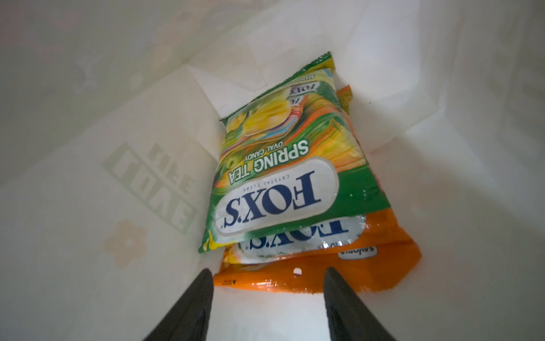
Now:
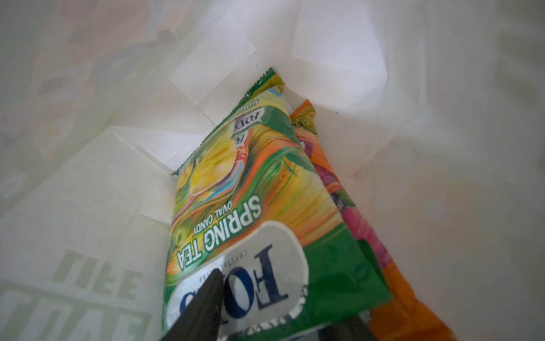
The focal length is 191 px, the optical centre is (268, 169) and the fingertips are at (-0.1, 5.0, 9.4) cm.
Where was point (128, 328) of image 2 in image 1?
[183, 210]
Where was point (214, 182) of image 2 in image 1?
[267, 128]
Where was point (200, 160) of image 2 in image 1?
[254, 112]
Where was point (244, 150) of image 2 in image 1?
[298, 109]
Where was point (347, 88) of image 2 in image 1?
[383, 84]
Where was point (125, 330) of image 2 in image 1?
[181, 211]
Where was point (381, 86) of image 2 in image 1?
[411, 89]
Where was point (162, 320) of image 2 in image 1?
[208, 214]
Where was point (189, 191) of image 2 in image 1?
[241, 133]
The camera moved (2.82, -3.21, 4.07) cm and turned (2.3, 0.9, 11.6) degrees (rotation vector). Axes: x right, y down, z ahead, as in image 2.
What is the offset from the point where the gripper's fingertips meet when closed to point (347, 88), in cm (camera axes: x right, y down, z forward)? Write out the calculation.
Same point in image 1: (383, 84)
Lens distortion: small
Corrected for the turn = (383, 84) rotated by (-2.3, -0.9, -11.6) degrees = (359, 73)
Disparity in y = 73 - 88 = -15 px
Pixels from centre = 73 - 169 = -96 px
Depth = (focal length * move down - pixels from centre * move ahead) / disparity = (191 * (-3.21) - (-96) * 4.07) / (-15) = (-613.11 - (-390.72)) / (-15) = -222.39 / (-15) = 14.8 cm
Right of the camera ~ 6.1 cm
Down from the camera ~ -5.9 cm
From the fingertips = (right, down, depth) - fingertips = (6.1, -5.9, 14.8) - (-0.1, 5.0, 9.4) = (6.2, -10.9, 5.4) cm
If I closed now, would that point be between the fingertips? no
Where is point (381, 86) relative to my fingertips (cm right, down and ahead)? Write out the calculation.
Same point in image 1: (411, 89)
Lens distortion: small, but non-square pixels can throw off triangulation
Depth ~ 13.3 cm
Right of the camera ~ 7.9 cm
Down from the camera ~ -5.4 cm
From the fingertips = (right, down, depth) - fingertips = (7.9, -5.4, 13.3) - (-0.1, 5.0, 9.4) = (8.0, -10.4, 3.9) cm
If I closed now, would that point be between the fingertips? no
